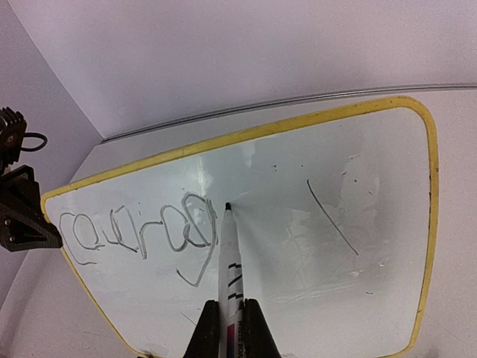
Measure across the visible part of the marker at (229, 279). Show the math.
Physical size ≈ 1.0 cm
Endpoints: (218, 280), (242, 279)
Size in the image = sqrt((242 - 218)^2 + (280 - 279)^2) = 24 px
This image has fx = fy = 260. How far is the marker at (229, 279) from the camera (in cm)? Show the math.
Depth = focal length * physical size / size in the image = 260 * 1.0 / 24 = 10.8 cm
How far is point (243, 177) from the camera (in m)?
0.14
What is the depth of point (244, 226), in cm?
15.2
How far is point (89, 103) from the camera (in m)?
0.71
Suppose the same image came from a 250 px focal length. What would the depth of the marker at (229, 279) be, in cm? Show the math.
Depth = focal length * physical size / size in the image = 250 * 1.0 / 24 = 10.4 cm
